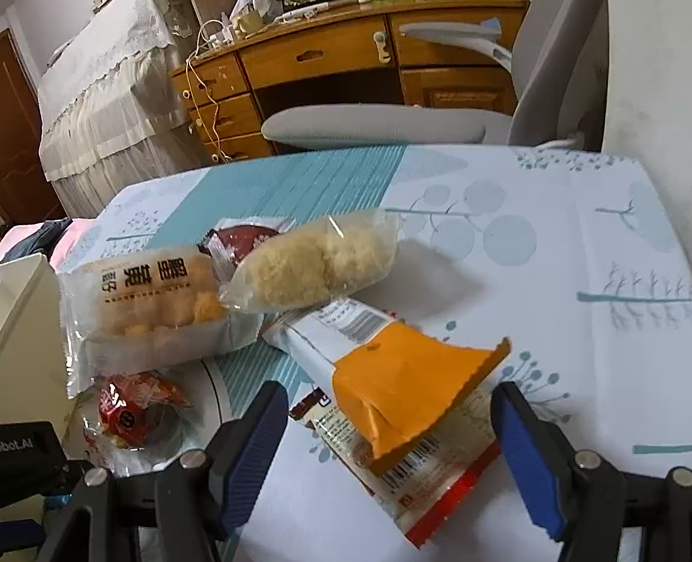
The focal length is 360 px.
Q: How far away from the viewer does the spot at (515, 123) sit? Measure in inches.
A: 13.0 in
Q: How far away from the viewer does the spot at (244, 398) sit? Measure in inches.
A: 6.9 in
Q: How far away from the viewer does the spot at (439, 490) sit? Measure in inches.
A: 4.4 in
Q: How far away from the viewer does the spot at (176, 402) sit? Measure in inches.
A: 7.0 in
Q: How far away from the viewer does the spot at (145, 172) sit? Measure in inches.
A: 52.7 in
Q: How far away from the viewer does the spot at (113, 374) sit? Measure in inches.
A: 6.3 in
